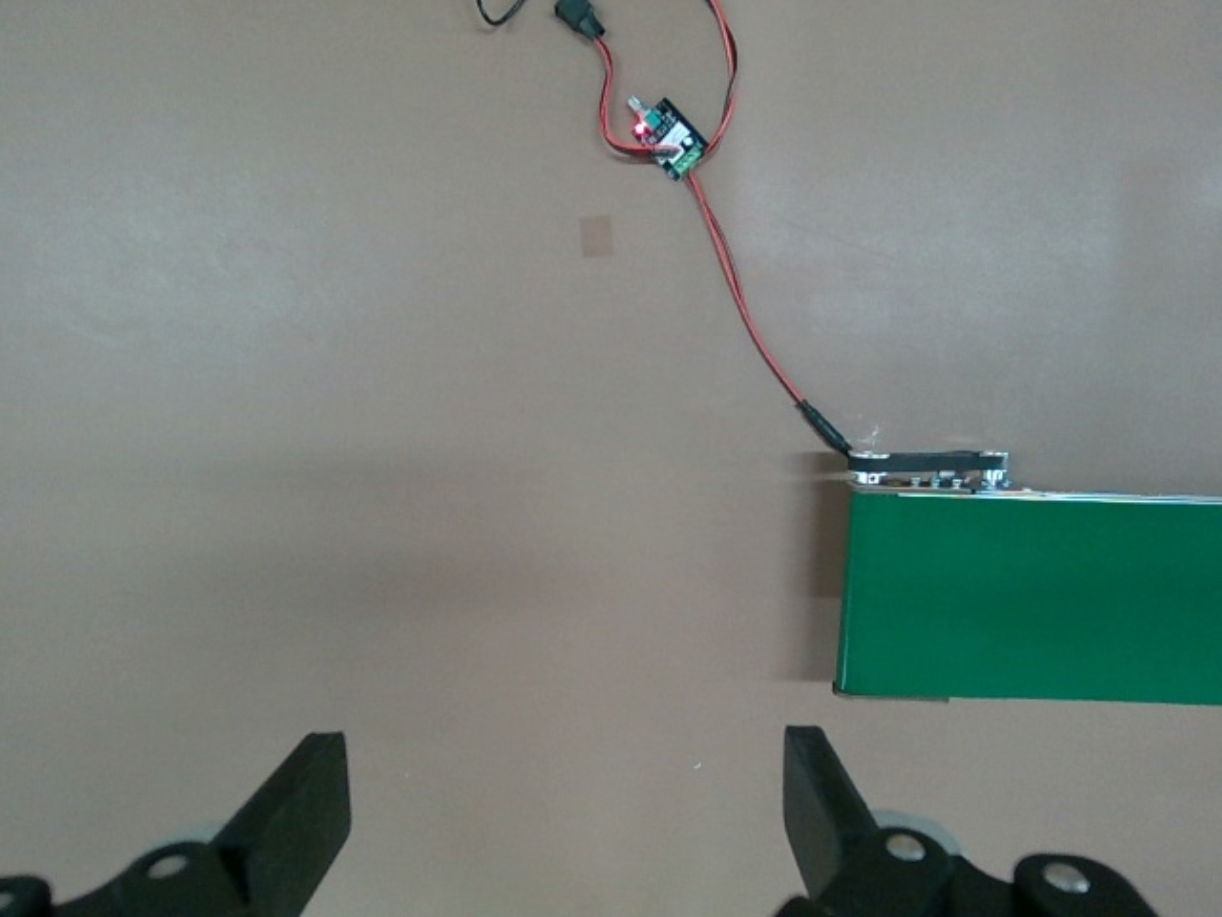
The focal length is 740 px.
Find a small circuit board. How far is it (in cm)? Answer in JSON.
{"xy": [663, 128], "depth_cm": 53.6}
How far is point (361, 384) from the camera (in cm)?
57.9
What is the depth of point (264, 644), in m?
0.61
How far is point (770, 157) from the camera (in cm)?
54.3
